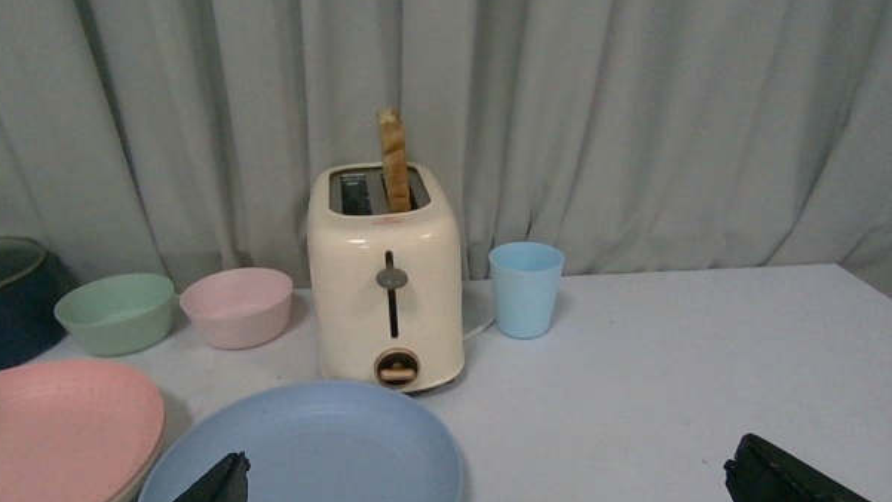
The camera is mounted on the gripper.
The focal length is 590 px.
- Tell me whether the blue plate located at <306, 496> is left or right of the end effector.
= left
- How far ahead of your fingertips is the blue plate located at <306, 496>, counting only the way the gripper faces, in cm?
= 23.5
